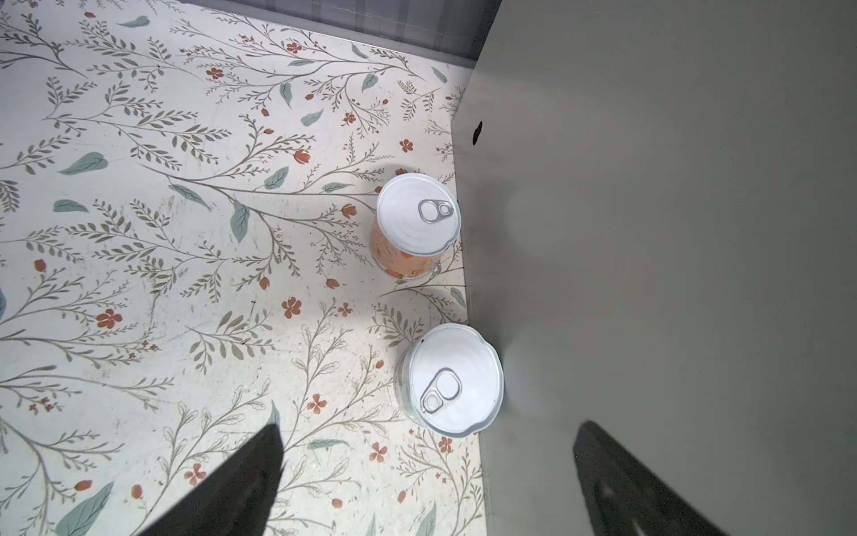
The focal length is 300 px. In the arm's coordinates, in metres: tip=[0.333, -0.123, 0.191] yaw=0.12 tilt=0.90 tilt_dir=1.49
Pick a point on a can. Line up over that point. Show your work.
Can: at (418, 215)
Spot straight below the gripper: (373, 421)
Error right in the image ≈ 0.022 m
Error up in the image ≈ 0.152 m
Image right, in the arm's axes = (cos(yaw), sin(yaw)) = (cos(0.12), sin(0.12)) = (0.993, 0.120)
Image up, in the arm's axes = (-sin(yaw), cos(yaw)) = (-0.120, 0.993)
Move = error right × image right + error up × image up = 0.022 × (0.993, 0.120) + 0.152 × (-0.120, 0.993) = (0.004, 0.154) m
New position = tip + move = (0.333, -0.123) + (0.004, 0.154) = (0.337, 0.031) m
Distance to move = √(0.004² + 0.154²) = 0.154 m
Lined up to begin with (within 0.02 m)? 0.154 ≥ 0.02, so no
